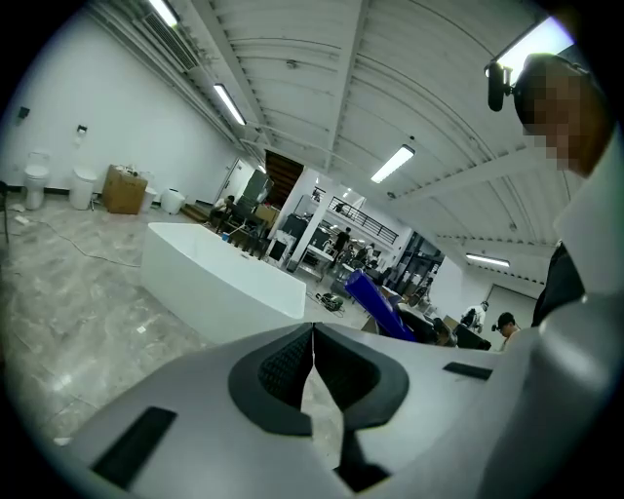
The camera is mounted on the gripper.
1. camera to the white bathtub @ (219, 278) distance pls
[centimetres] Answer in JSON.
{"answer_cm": 85}
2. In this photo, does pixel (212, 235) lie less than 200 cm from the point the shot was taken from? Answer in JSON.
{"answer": true}
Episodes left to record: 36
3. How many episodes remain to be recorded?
There are 36 episodes left to record.
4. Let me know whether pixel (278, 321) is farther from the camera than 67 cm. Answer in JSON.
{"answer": true}
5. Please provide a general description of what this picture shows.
A wide-angle view over a grey gripper shows a large white-walled indoor space with a white tub, toilets along the left wall, a cardboard box, and several people working in the background.
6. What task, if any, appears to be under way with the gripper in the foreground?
No clear manipulation task is evident.
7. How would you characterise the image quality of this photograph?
Strong fisheye distortion with dark corners and slight blur.
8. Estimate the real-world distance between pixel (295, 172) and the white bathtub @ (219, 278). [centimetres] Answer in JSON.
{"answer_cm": 424}
